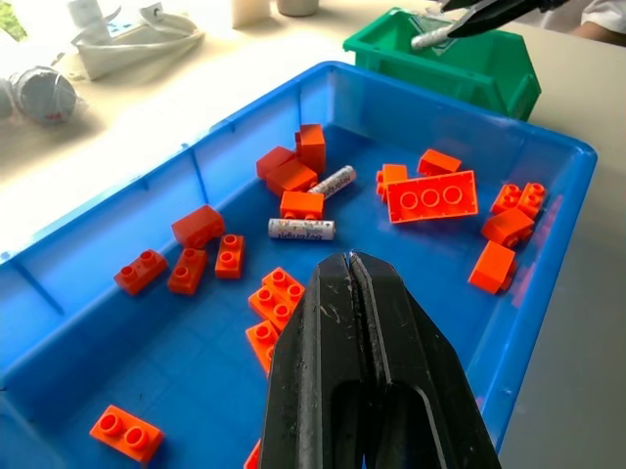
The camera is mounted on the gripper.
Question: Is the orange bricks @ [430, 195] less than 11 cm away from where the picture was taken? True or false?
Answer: false

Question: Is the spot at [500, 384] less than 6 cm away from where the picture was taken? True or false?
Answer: false

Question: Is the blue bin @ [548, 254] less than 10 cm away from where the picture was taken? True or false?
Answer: false

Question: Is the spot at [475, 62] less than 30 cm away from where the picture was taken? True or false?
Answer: false

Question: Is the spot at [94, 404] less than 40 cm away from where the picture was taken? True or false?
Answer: true

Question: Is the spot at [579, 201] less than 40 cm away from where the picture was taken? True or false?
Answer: true

